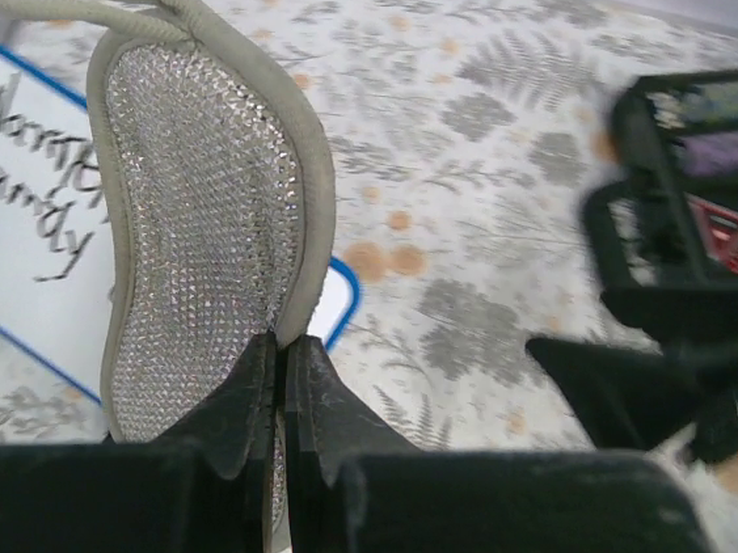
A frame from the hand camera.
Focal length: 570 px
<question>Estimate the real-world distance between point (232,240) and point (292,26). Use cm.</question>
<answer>51.9</answer>
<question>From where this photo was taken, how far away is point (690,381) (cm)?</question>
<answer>25.0</answer>
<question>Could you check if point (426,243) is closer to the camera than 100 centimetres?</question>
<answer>Yes</answer>
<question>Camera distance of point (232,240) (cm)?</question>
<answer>12.2</answer>
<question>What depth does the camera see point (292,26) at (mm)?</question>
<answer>574</answer>
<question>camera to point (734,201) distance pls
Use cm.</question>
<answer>54.5</answer>
